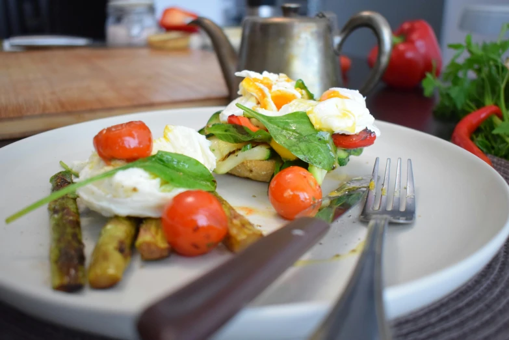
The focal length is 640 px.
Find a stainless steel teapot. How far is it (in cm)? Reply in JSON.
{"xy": [297, 47], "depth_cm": 57.6}
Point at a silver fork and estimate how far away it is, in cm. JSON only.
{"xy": [368, 268], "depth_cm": 31.4}
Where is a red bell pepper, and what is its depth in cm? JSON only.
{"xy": [411, 55], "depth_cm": 77.2}
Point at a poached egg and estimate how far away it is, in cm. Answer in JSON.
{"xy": [293, 100], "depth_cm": 47.3}
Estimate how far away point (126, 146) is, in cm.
39.1
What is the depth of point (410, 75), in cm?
78.1
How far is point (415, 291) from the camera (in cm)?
31.9
